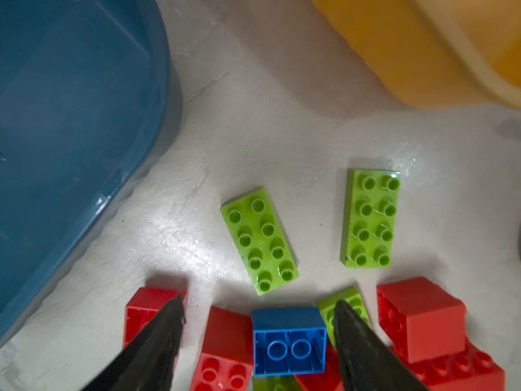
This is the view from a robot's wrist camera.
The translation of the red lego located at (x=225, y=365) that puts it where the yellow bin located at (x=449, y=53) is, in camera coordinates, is 0.094 meters right, 0.146 meters up and 0.044 meters back.
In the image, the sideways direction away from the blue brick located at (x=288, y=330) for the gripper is left.
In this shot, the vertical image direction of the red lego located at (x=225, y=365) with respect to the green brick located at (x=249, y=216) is down.
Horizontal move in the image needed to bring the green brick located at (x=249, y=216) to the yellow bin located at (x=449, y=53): right.
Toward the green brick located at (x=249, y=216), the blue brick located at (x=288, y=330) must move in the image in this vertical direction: up.
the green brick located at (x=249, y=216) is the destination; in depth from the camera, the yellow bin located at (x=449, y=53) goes farther
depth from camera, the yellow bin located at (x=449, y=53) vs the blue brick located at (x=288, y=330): closer
